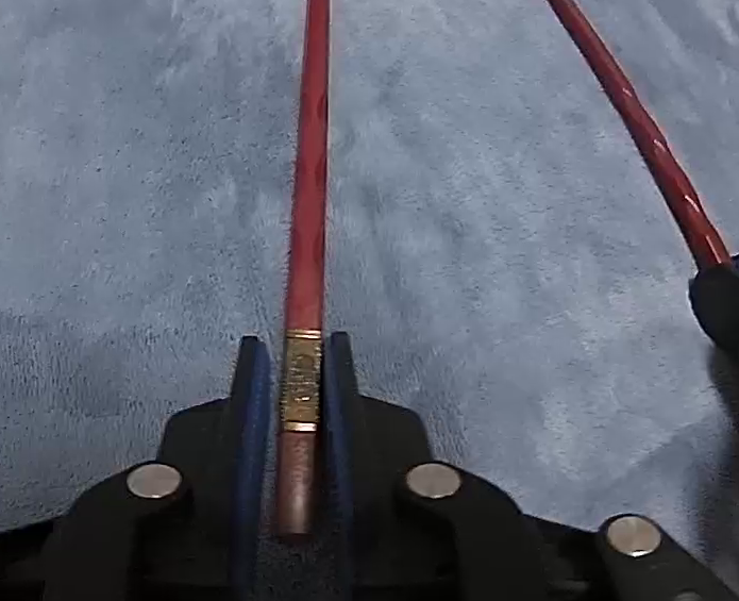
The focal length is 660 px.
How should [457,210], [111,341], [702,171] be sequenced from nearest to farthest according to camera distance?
1. [111,341]
2. [457,210]
3. [702,171]

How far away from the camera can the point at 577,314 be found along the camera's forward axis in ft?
0.474

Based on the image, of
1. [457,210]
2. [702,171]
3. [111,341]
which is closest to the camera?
[111,341]

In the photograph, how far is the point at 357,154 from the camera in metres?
0.149

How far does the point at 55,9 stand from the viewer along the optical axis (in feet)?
0.492

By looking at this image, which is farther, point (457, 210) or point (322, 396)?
point (457, 210)

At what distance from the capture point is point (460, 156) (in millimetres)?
155

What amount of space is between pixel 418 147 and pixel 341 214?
2.7 centimetres

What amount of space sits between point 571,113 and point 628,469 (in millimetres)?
94

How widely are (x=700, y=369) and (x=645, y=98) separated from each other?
0.082 meters

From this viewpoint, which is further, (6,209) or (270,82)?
(270,82)

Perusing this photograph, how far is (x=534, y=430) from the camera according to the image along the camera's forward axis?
0.132 meters

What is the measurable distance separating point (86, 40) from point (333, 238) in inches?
3.30

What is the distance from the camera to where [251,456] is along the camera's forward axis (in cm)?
9.3

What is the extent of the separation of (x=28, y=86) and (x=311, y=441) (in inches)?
4.26

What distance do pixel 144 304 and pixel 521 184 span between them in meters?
0.092

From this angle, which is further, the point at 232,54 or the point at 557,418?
the point at 232,54

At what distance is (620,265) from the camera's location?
0.152 m

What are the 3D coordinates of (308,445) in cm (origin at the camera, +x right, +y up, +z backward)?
(-1.1, -2.8, -12.2)

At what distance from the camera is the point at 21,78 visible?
140mm

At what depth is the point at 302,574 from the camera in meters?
0.113

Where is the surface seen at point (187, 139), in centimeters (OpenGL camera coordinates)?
(-4.1, 3.6, -14.2)

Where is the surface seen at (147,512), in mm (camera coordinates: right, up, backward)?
(-27, -27, -76)
